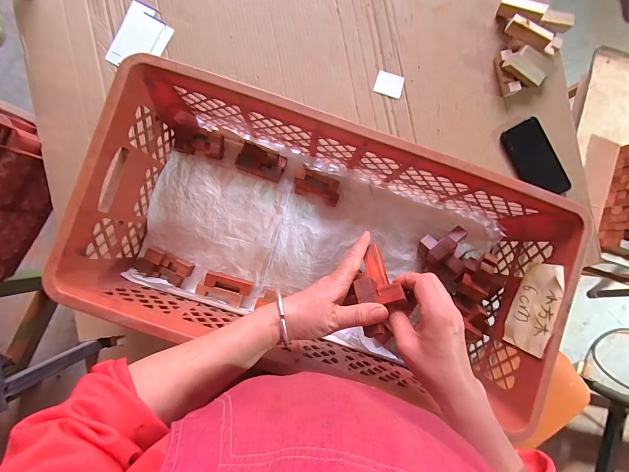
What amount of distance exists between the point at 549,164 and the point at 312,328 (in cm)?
58.1

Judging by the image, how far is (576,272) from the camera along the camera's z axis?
398 millimetres

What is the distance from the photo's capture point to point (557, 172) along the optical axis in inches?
23.06

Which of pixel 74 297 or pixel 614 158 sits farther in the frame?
pixel 614 158

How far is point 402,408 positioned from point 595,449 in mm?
1703

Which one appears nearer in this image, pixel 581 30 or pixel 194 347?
pixel 194 347

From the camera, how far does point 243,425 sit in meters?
0.21

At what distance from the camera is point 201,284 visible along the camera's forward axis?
51.1 cm

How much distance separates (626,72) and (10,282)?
1575mm

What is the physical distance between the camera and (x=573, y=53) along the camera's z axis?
1512 millimetres

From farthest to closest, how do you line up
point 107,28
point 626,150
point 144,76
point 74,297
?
point 626,150 > point 107,28 > point 144,76 > point 74,297

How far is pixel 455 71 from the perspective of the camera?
0.59 m

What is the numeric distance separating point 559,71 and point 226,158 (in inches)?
26.07

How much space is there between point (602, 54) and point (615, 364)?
1440mm

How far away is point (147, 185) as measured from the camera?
1.664ft

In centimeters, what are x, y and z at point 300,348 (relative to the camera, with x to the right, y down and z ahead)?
(-2.1, 16.4, 43.4)

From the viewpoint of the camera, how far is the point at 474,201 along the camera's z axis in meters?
0.48

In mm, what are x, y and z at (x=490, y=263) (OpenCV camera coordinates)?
(295, 46, 499)

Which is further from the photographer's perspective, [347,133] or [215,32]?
[215,32]

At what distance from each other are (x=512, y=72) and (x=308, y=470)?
69.9 cm

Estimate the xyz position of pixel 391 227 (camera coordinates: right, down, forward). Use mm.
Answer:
(142, -16, 550)

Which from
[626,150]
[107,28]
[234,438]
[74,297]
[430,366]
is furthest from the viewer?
[626,150]

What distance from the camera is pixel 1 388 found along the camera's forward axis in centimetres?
35.2
